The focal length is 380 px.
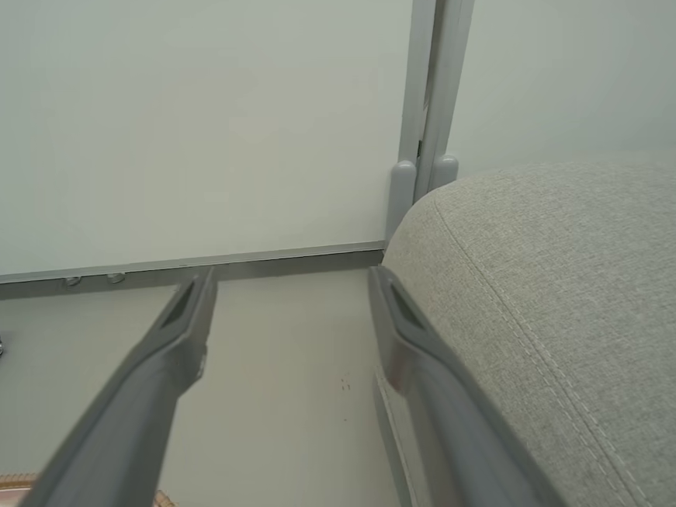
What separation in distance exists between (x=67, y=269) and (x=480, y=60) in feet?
2.56

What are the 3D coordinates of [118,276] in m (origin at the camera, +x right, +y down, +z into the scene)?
(-0.458, 0.050, 0.739)

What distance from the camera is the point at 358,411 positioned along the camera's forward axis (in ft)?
1.78

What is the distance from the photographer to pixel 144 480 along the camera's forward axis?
0.06 meters

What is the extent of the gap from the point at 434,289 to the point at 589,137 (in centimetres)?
53.2

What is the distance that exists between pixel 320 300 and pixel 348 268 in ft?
0.35

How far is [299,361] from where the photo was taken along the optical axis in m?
0.60

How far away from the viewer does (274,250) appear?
0.70 metres

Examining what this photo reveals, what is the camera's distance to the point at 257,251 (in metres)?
0.70

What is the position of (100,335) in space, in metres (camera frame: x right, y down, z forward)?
(-0.425, 0.150, 0.629)

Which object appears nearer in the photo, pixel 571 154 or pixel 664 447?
pixel 664 447

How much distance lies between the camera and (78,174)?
0.55 meters

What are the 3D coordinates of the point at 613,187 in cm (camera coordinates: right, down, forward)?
(21.0, -5.1, 32.1)

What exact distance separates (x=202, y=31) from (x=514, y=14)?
1.380 feet

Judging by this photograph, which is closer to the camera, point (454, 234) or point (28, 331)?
point (454, 234)

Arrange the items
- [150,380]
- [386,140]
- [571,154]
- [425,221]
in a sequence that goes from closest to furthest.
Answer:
[150,380] → [425,221] → [386,140] → [571,154]

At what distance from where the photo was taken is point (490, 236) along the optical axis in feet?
1.00

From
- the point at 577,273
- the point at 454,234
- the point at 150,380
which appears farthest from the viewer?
the point at 454,234

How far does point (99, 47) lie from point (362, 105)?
37.5 cm

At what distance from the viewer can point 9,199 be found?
0.55m

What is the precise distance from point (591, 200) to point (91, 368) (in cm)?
68.7

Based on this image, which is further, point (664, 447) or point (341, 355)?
point (341, 355)

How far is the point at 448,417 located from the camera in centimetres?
7.0
